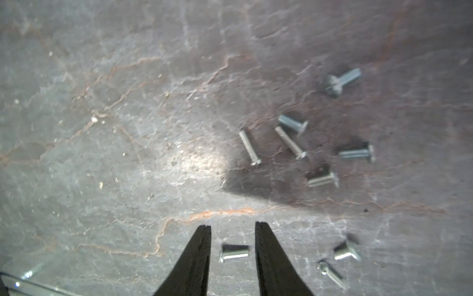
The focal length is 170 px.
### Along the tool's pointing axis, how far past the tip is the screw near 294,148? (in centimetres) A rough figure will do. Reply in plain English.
In the pointing direction, the distance still to close between the jaws and the screw near 294,148 is 3 centimetres.

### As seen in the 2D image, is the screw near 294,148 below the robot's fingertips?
No.

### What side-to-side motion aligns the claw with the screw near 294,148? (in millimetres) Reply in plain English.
The side-to-side move that centers the gripper on the screw near 294,148 is 37 millimetres to the right.

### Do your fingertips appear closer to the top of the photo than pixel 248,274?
Yes.

